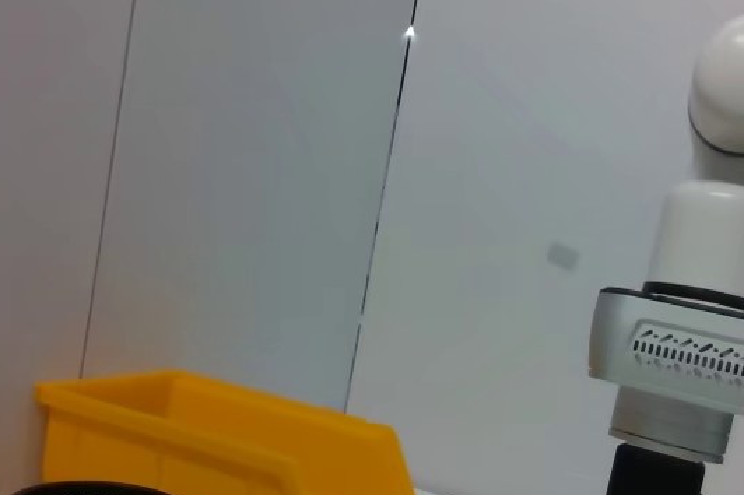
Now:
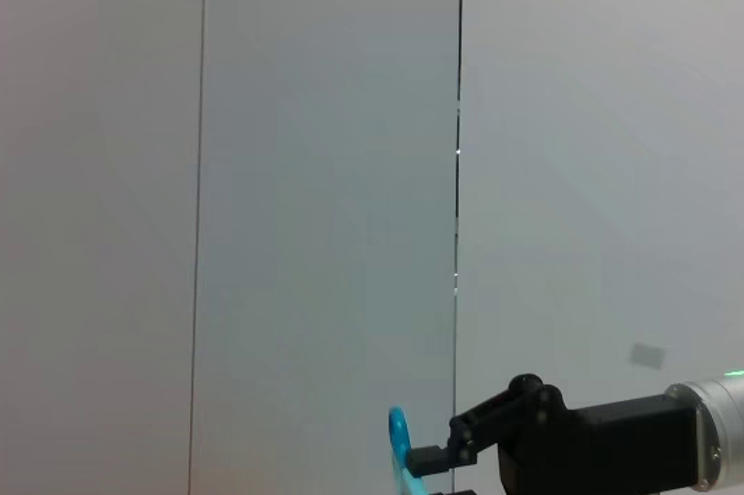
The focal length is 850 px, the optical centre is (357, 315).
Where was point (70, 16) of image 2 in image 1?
out of view
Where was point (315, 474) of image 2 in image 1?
[221, 322]
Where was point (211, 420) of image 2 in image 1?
[121, 248]
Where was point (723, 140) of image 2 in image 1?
[679, 50]
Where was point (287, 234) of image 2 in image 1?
[226, 66]
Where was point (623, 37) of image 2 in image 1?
out of view
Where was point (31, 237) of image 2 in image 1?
out of view
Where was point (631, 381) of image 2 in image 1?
[543, 278]
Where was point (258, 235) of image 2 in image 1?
[194, 60]
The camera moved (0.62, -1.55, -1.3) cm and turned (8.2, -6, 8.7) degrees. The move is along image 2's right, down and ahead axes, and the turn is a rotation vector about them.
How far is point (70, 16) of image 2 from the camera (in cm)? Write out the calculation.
Match in image 1: out of view, so can't triangulate
Depth by eye ≈ 48.5 cm
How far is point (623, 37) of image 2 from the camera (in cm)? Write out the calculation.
Match in image 1: out of view, so can't triangulate
Depth by eye ≈ 84.2 cm
